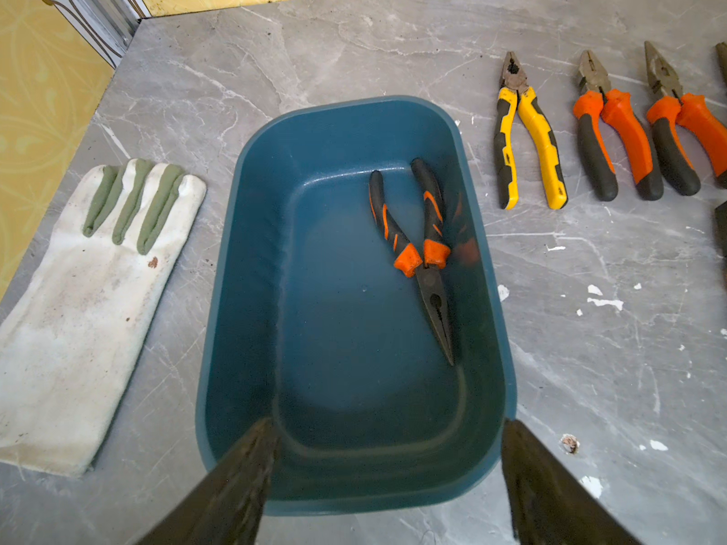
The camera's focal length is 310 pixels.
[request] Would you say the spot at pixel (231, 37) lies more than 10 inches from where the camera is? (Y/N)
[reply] Y
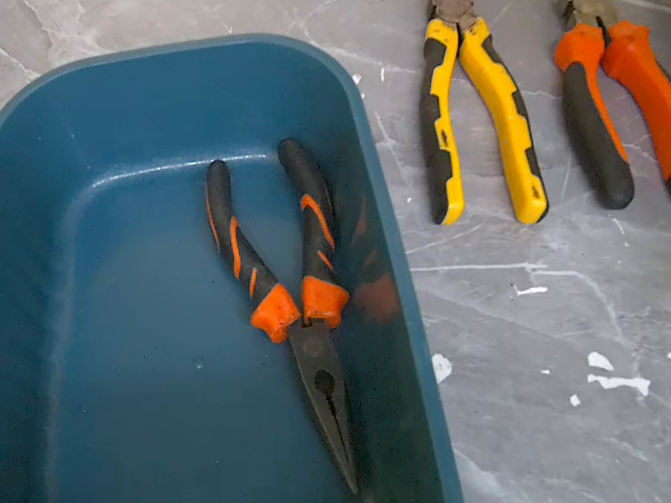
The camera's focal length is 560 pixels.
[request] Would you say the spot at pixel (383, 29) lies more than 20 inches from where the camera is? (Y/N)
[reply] N
